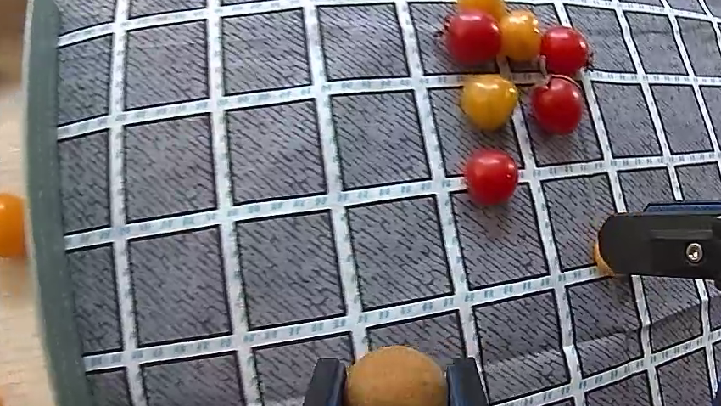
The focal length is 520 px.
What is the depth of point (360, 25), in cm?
20.0
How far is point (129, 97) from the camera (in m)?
0.174
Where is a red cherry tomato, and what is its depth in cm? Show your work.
Pixel: (559, 102)
Opposite edges: (555, 75), (560, 135)
Size in the image = sqrt((560 - 555)**2 + (135 - 75)**2) = 60 px
True size ~ 2.4 cm
Depth = focal length * true size / size in the image = 520 * 2.4 / 60 = 20.8 cm
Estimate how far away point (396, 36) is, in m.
0.202
